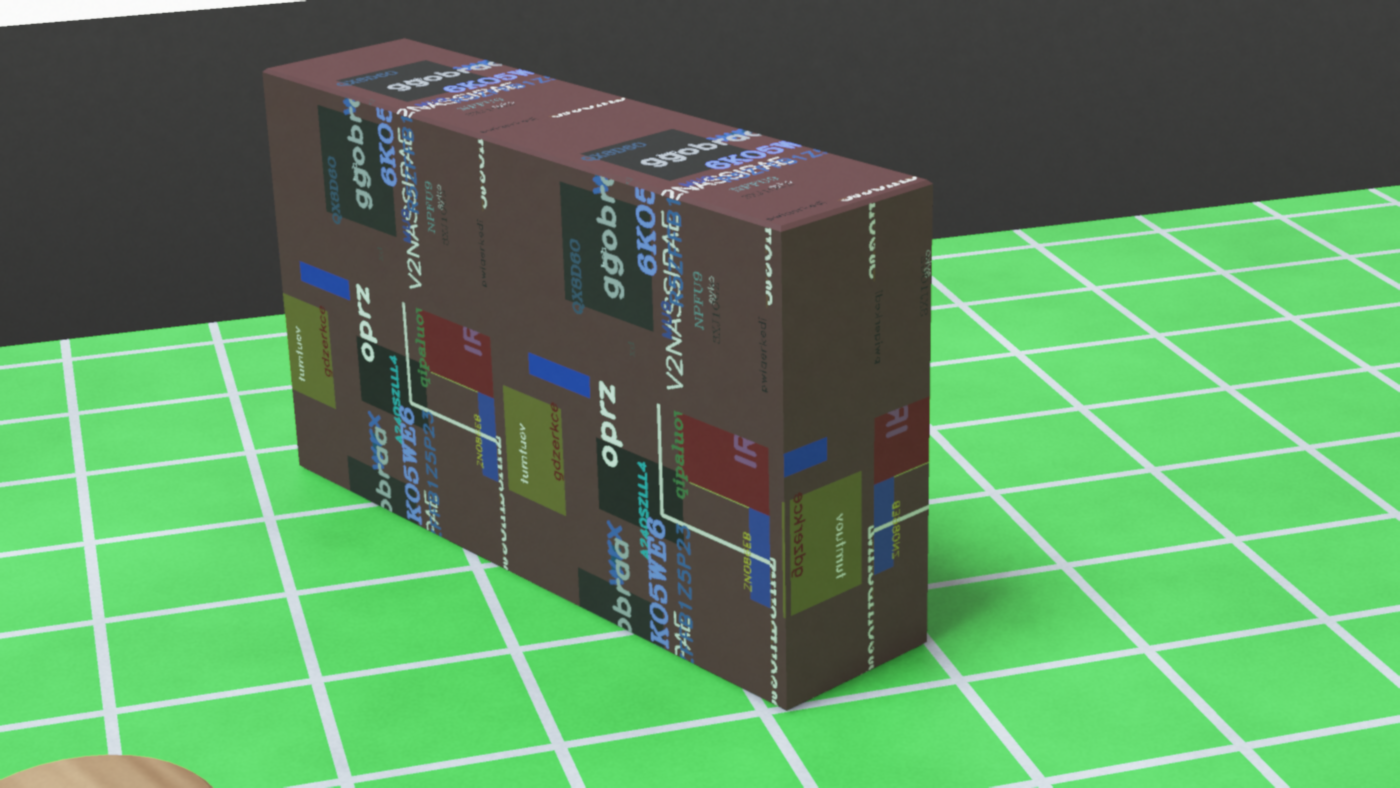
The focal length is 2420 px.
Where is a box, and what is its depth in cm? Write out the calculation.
Position in the image: (615, 353)
Edge pixels: (533, 583), (661, 108)
Apparent size = √((661 − 533)² + (583 − 108)²) = 492 px
Physical size ≈ 10.4 cm
Depth = focal length × physical size / apparent size = 2420 × 10.4 / 492 = 51.2 cm
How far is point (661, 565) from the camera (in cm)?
47.7
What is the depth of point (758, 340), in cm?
43.6
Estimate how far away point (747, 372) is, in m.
0.441
